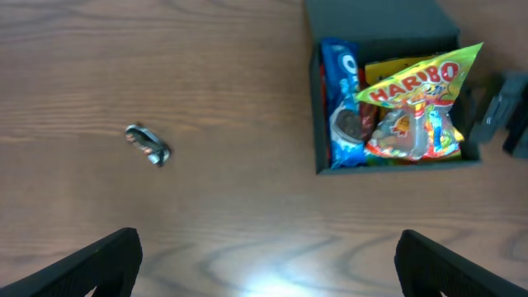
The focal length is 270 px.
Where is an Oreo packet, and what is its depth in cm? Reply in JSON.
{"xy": [338, 49], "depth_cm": 35.6}
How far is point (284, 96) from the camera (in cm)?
44.4
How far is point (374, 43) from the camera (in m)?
0.38
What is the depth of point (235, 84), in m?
0.45
